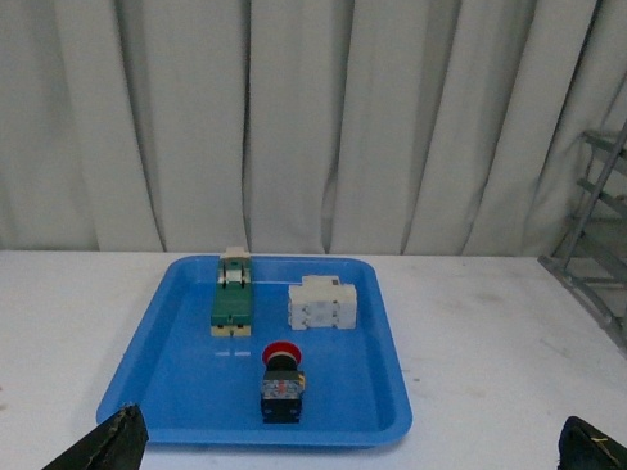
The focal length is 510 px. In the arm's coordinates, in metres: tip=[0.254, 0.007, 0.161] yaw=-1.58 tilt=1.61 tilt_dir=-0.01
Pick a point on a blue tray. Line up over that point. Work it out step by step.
Blue tray: at (193, 380)
Spot straight below the gripper: below the picture
Error right in the picture ≈ -0.109 m
Error up in the picture ≈ 0.345 m
Picture right, in the arm's axes = (cos(yaw), sin(yaw)) = (cos(-1.58), sin(-1.58)) = (-0.009, -1.000)
Picture up, in the arm's axes = (-sin(yaw), cos(yaw)) = (1.000, -0.009)
Move = error right × picture right + error up × picture up = -0.109 × (-0.009, -1.000) + 0.345 × (1.000, -0.009) = (0.346, 0.106) m
New position = tip + move = (0.254, 0.007) + (0.346, 0.106) = (0.600, 0.113) m
Distance to move = √(0.346² + 0.106²) = 0.362 m
Lined up already (within 0.02 m)? 0.362 ≥ 0.02, so no
